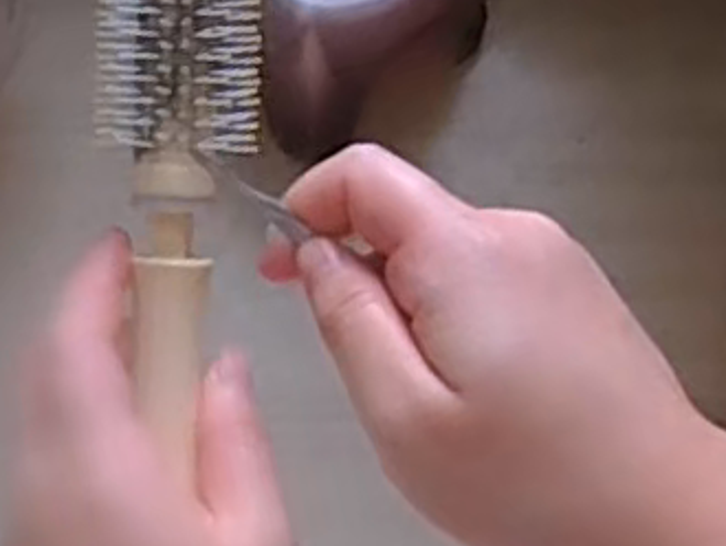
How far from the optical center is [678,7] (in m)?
1.35

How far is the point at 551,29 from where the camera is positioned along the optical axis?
1.44 metres

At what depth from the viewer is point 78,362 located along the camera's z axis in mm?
299

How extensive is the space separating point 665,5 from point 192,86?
1.13 metres

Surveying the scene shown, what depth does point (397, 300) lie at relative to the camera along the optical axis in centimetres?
28.9

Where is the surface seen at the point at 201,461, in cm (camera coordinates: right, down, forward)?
(-4.0, 4.6, 32.0)

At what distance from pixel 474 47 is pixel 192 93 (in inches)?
40.34

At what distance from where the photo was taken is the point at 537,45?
1455 millimetres

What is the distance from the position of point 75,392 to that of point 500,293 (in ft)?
0.33

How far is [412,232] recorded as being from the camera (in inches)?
11.27

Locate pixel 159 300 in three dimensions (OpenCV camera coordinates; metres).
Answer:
(-0.050, 0.007, 0.317)

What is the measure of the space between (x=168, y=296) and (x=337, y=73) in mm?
853

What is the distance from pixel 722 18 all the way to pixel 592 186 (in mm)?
213

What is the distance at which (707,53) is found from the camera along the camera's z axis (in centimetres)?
135.3

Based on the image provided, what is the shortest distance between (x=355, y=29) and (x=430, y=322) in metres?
0.84

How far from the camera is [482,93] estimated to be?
51.98 inches

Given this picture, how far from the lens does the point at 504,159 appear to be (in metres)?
1.34

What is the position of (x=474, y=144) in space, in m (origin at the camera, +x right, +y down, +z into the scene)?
(0.113, -0.132, 1.338)
